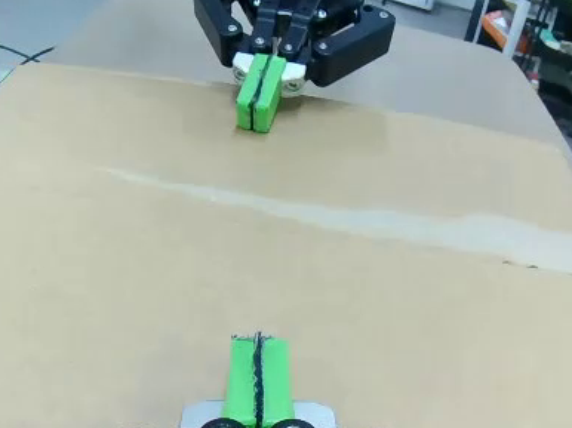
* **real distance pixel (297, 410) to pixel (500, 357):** 104 millimetres
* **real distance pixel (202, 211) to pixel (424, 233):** 97 millimetres
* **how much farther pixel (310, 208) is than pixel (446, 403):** 66 millimetres
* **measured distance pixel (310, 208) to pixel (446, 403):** 103 millimetres
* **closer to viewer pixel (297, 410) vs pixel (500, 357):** Pixel (297, 410)
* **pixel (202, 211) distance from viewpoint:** 221 millimetres
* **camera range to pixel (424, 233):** 232 millimetres
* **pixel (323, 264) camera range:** 208 millimetres
